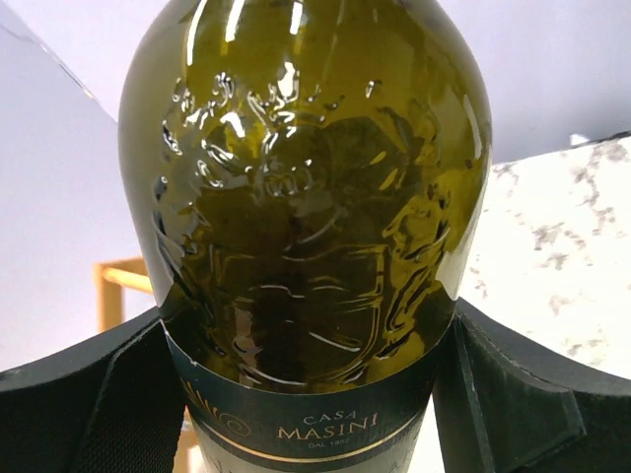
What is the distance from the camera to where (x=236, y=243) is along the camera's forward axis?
69mm

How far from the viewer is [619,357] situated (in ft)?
1.172

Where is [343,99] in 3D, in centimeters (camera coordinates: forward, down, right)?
(6.3, -2.0, 0.4)

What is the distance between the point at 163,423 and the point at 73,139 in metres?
0.678

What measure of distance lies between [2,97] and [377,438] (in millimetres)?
695

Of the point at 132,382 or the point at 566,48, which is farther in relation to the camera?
the point at 566,48

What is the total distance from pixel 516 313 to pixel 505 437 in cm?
39.6

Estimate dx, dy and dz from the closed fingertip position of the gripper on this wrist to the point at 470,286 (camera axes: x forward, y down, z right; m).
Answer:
(0.325, 0.036, 0.176)

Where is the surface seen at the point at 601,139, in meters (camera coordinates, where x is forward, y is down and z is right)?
(0.549, -0.129, 0.381)

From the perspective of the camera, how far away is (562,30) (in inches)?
19.04

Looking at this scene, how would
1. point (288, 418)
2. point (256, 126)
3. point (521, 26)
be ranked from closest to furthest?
point (256, 126) < point (288, 418) < point (521, 26)

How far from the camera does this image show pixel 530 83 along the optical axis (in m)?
0.537

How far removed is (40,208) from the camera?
605mm

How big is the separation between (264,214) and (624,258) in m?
0.469

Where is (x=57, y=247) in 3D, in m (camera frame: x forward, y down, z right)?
(0.617, 0.016, -0.365)

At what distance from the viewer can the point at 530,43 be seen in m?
0.503

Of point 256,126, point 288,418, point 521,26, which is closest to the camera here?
point 256,126

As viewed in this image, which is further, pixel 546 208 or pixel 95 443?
pixel 546 208

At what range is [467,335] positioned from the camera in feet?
0.320

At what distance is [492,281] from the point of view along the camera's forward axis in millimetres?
465

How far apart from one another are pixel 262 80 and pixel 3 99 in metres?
0.687

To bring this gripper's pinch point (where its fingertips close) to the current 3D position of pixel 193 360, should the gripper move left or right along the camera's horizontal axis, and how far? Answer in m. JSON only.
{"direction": "left", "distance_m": 0.025}

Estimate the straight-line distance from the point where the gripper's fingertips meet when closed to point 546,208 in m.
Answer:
0.445

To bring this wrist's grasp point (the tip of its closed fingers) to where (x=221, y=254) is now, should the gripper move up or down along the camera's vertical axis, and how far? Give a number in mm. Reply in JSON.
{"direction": "up", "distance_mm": 18}

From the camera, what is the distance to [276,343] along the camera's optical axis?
78 millimetres

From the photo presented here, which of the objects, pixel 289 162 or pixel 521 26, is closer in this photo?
pixel 289 162
